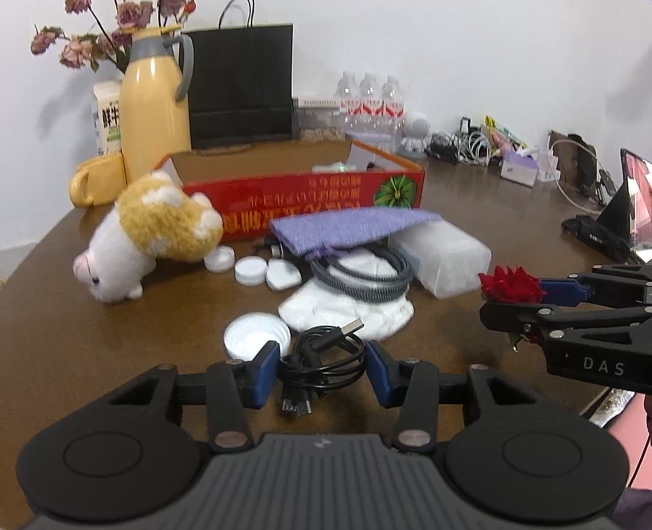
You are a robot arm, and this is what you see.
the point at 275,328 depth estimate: 7.8in
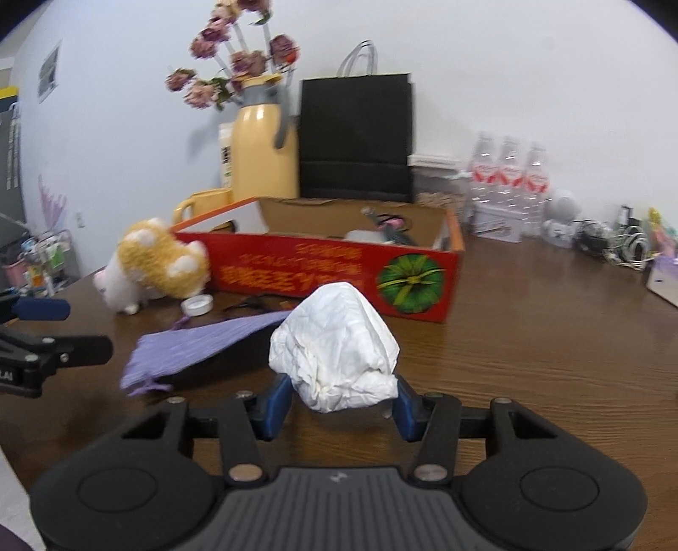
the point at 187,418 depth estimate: 3.2in
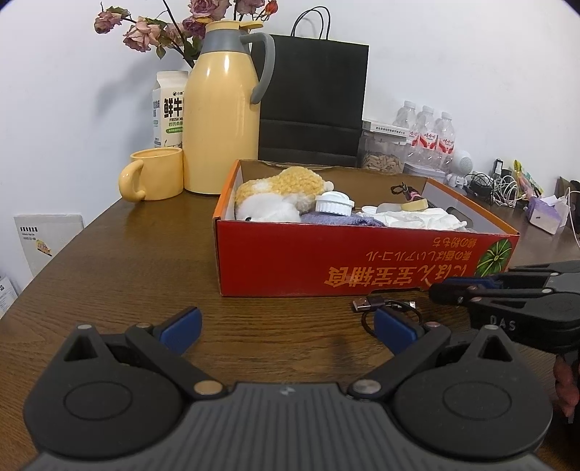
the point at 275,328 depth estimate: 7.7in
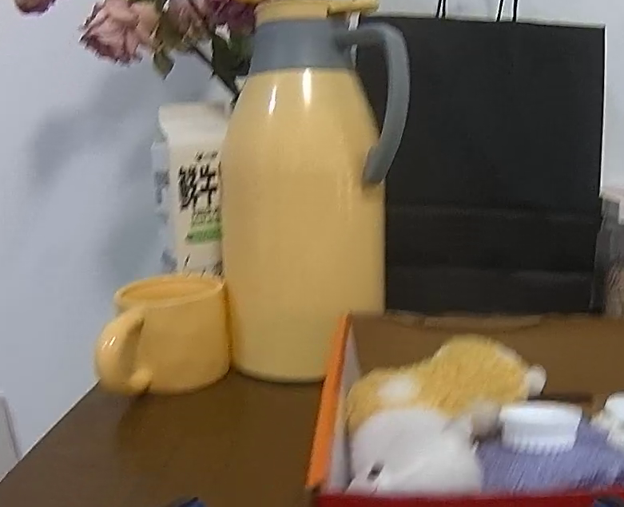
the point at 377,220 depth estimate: 19.3in
